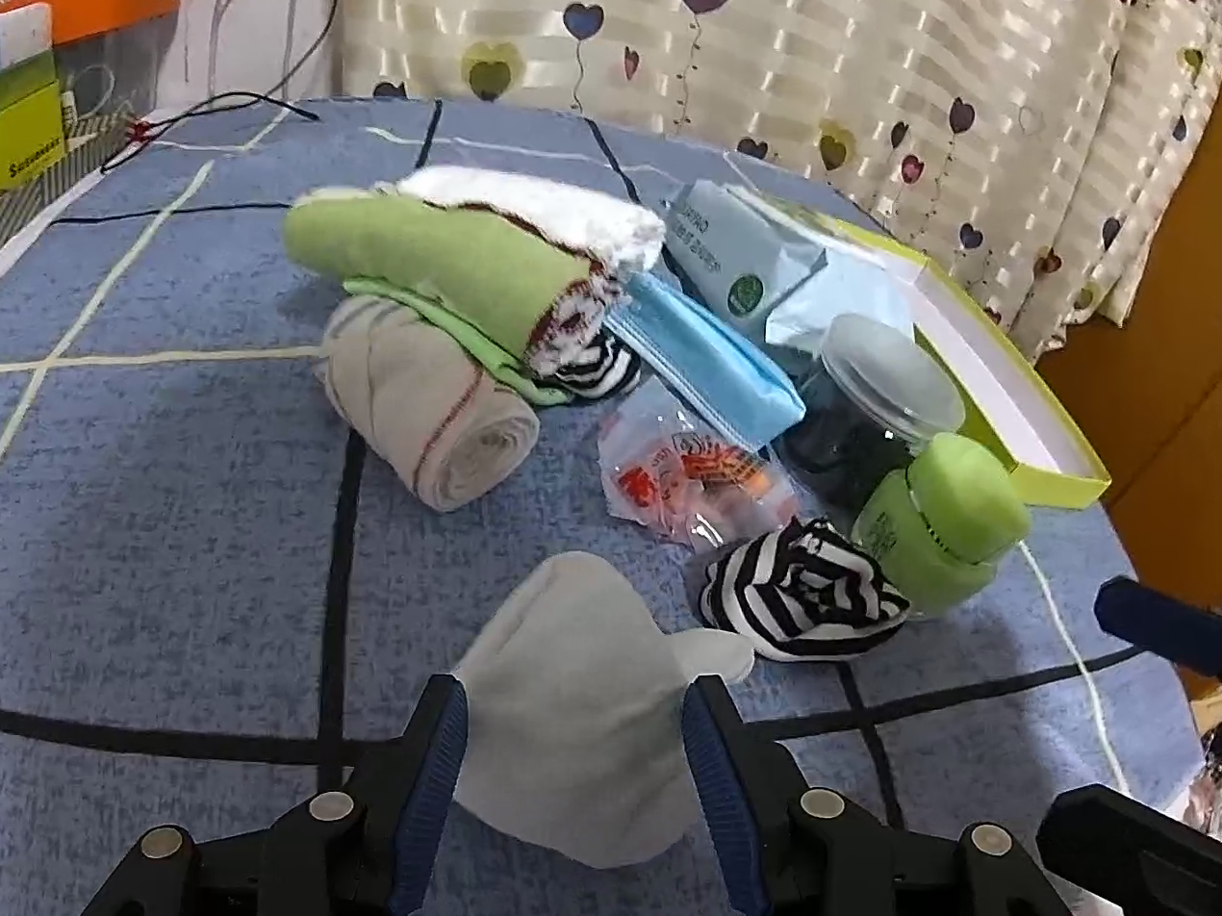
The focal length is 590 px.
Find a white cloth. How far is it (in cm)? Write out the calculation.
Location: (453, 432)
Edge pixels: (374, 449), (461, 348)
Size in pixels = sqrt((461 - 374)^2 + (449 - 348)^2) = 133 px
Actual size ≈ 4.0 cm
Depth = focal length * actual size / size in pixels = 590 * 4.0 / 133 = 17.7 cm
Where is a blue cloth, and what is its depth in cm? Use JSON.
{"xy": [142, 567], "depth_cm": 14.9}
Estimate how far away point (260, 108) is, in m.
0.420
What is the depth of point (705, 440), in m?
0.194
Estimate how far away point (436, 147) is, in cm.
39.0
